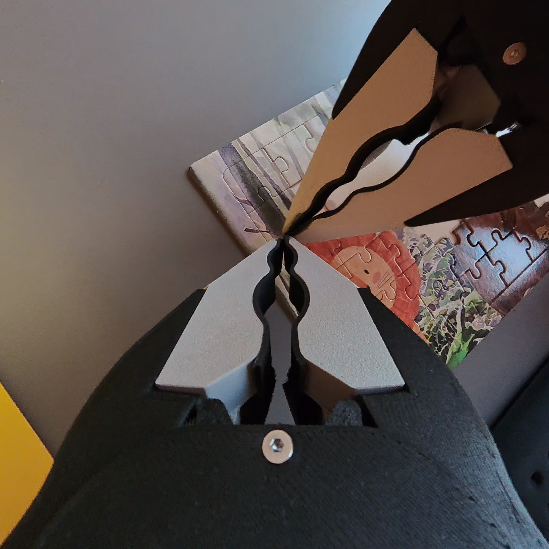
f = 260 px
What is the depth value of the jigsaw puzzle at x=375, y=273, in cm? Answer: 18.1
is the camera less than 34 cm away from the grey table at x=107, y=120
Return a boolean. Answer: True
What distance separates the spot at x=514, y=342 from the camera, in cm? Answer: 19.8
